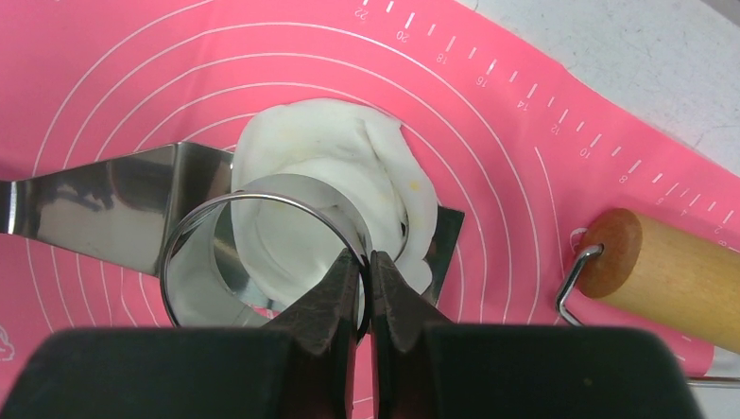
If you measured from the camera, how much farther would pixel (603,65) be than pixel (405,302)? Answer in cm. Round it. 8
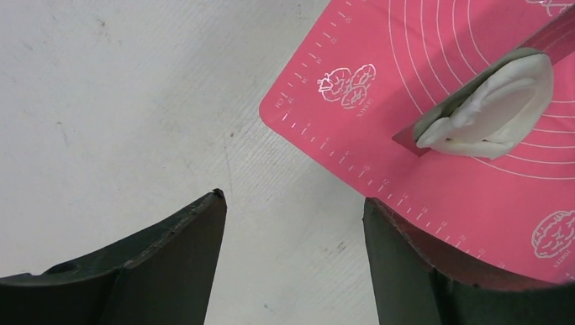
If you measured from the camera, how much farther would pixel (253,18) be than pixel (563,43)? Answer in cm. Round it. 6
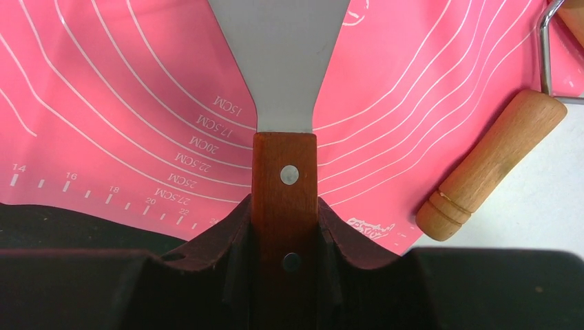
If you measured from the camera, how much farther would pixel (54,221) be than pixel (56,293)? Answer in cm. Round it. 12
